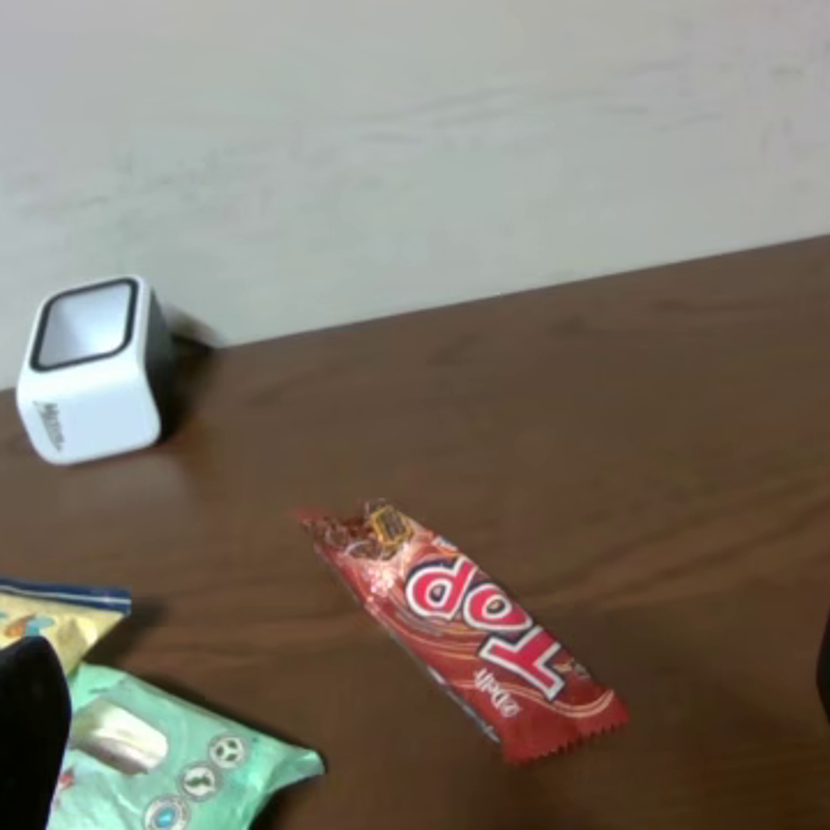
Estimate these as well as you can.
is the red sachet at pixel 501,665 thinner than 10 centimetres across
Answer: yes
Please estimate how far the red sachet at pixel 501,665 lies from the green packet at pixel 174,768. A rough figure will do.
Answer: ~12 centimetres
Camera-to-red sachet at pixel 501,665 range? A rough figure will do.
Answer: ~28 centimetres
